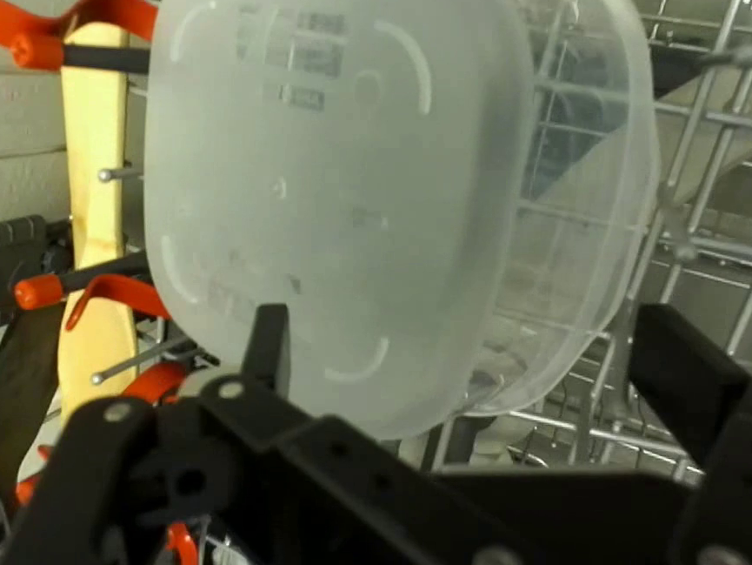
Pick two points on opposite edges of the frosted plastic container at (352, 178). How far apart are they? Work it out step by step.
Real span ≈ 16.5 cm
Edge pixels: (145, 195), (647, 195)
Span in pixels = 647 - 145 = 502 px
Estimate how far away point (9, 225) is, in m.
0.339
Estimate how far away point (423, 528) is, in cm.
7.5
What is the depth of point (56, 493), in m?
0.089
